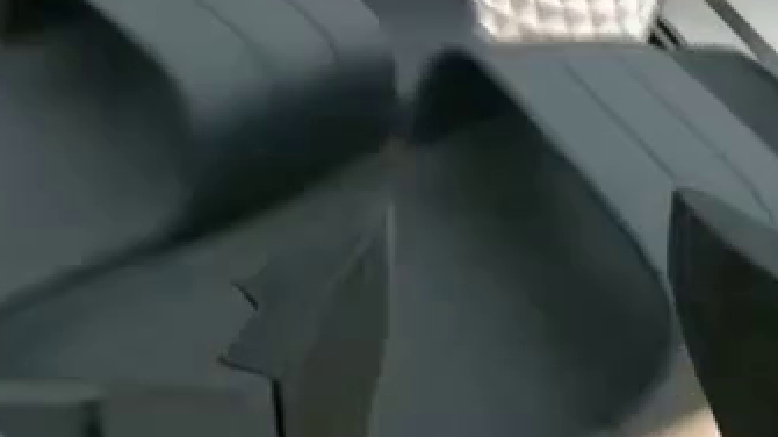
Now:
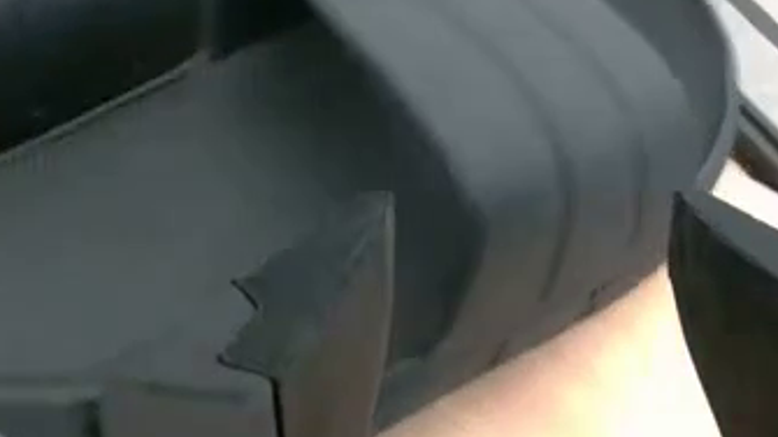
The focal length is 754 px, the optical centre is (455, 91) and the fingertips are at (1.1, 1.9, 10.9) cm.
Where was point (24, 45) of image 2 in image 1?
[274, 130]
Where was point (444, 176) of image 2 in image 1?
[641, 264]
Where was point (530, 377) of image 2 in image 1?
out of view
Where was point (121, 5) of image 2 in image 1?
[341, 97]
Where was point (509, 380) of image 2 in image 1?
out of view
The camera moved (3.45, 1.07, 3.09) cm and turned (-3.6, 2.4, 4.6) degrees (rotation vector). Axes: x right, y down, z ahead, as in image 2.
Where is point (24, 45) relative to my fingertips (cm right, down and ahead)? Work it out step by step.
Match in image 1: (274, 130)
Lens distortion: small
Without the rotation = (274, 130) rotated by (3.6, -2.4, -4.6) degrees = (242, 99)
Shift in x = 242 - 24 = 218 px
Pixels from centre = 242 - 455 = -213 px
Depth = (focal length * move right - pixels from centre * move ahead) / shift = (754 * 3.45 - (-213) * 3.09) / 218 = (2601.3 - (-658.17)) / 218 = 3259.47 / 218 = 15.0 cm
Right of the camera = (x - centre x) * depth / focal length = (24 - 455) * 15.0 / 754 = -8.6 cm
Down from the camera = (y - centre y) * depth / focal length = (45 - 91) * 15.0 / 754 = -0.9 cm
Offset = (right, down, depth) - fingertips = (-8.6, -0.9, 15.0) - (1.1, 1.9, 10.9) = (-9.7, -2.8, 4.1) cm
Between the fingers? no
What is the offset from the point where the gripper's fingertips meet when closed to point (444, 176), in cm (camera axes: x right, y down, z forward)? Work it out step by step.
Match in image 1: (641, 264)
Lens distortion: small
Without the rotation = (641, 264) rotated by (3.6, -2.4, -4.6) degrees = (617, 200)
Shift in x = 617 - 444 = 173 px
Pixels from centre = 617 - 455 = 162 px
Depth = (focal length * move right - pixels from centre * move ahead) / shift = (754 * 3.45 - 162 * 3.09) / 173 = (2601.3 - 500.58) / 173 = 2100.72 / 173 = 12.1 cm
Right of the camera = (x - centre x) * depth / focal length = (444 - 455) * 12.1 / 754 = -0.2 cm
Down from the camera = (y - centre y) * depth / focal length = (176 - 91) * 12.1 / 754 = 1.4 cm
Offset = (right, down, depth) - fingertips = (-0.2, 1.4, 12.1) - (1.1, 1.9, 10.9) = (-1.3, -0.5, 1.2) cm
Between the fingers? maybe
